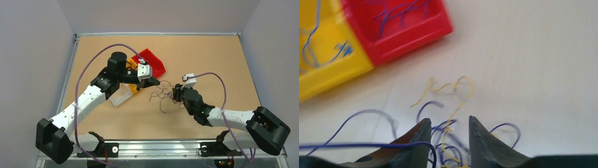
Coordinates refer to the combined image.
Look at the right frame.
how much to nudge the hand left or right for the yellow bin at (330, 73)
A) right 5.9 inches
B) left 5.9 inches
B
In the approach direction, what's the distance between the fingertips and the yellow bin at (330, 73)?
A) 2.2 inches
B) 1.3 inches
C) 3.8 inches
C
